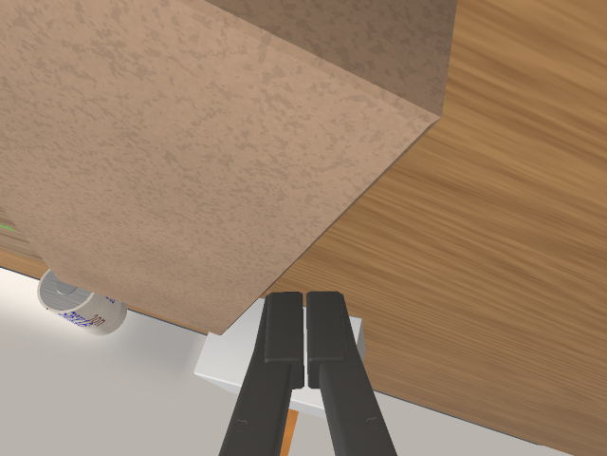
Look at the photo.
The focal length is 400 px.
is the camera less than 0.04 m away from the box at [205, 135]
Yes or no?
no

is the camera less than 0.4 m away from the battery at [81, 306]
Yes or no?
yes

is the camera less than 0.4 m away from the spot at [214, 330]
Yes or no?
yes

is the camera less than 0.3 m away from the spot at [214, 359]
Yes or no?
yes

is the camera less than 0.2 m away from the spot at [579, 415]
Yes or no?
no

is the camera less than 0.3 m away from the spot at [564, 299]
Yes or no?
yes

